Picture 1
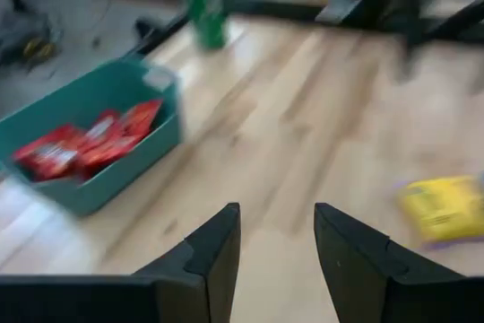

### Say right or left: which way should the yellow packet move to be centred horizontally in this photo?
left

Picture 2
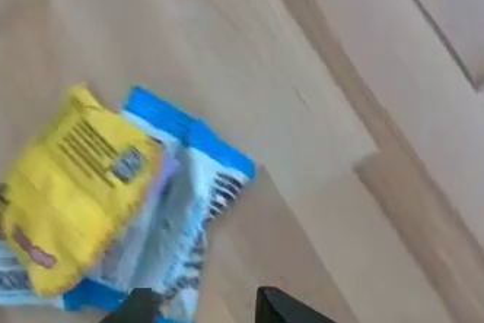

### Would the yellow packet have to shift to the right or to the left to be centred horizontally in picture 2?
right

